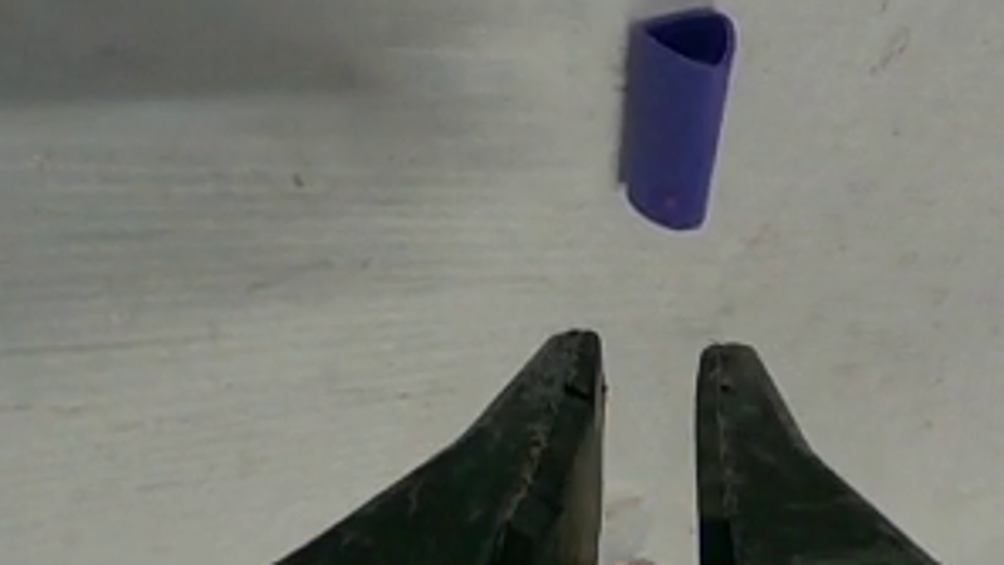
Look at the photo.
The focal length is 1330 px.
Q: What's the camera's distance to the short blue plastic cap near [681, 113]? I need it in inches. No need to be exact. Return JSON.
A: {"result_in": 7}
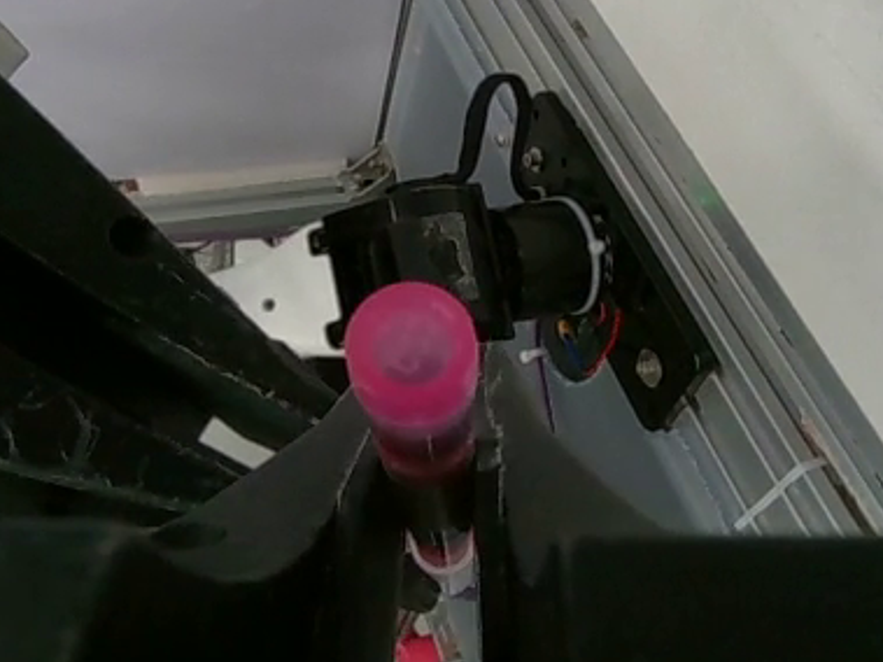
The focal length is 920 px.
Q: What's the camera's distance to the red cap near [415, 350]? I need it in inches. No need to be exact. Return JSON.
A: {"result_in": 3}
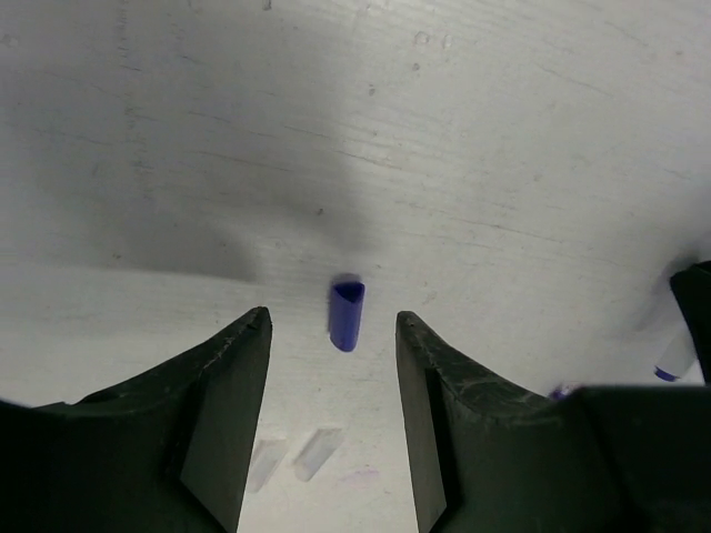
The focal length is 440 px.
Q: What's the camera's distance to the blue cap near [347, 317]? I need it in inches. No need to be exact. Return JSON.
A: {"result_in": 7}
